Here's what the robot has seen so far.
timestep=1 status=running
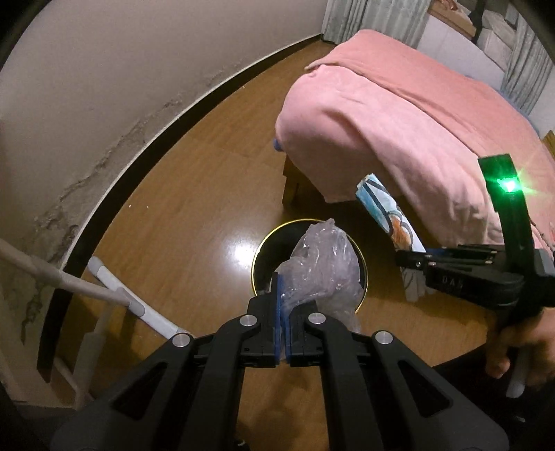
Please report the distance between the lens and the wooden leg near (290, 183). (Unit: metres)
0.641 m
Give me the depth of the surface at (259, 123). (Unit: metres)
0.928 m
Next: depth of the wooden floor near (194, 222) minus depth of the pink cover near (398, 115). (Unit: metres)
0.273 m
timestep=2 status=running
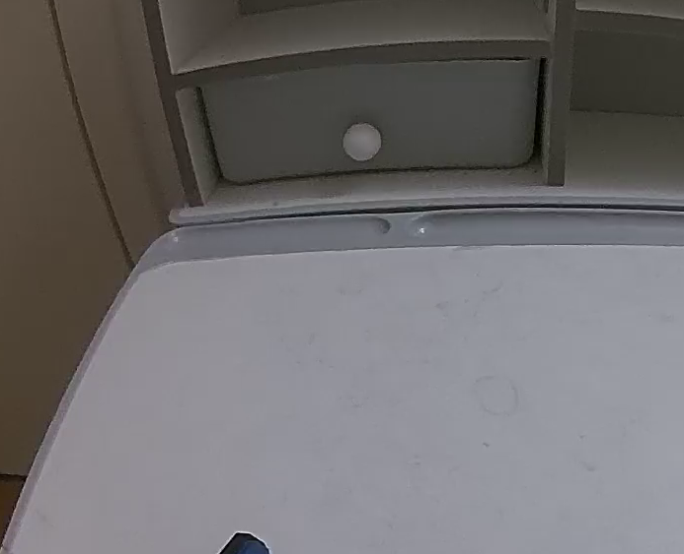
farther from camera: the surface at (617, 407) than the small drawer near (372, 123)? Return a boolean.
false
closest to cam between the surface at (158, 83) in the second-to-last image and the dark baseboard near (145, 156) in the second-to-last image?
the surface at (158, 83) in the second-to-last image
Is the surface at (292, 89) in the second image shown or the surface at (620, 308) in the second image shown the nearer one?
the surface at (620, 308) in the second image shown
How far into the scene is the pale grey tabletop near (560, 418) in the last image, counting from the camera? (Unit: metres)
0.235 m
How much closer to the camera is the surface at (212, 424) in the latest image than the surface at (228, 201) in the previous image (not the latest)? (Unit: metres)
0.458 m
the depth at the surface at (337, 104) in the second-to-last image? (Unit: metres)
0.325 m
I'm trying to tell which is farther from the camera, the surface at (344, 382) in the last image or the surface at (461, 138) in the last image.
the surface at (461, 138) in the last image
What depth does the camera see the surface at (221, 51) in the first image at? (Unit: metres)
0.746 m
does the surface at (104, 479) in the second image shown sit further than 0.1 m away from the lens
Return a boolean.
true
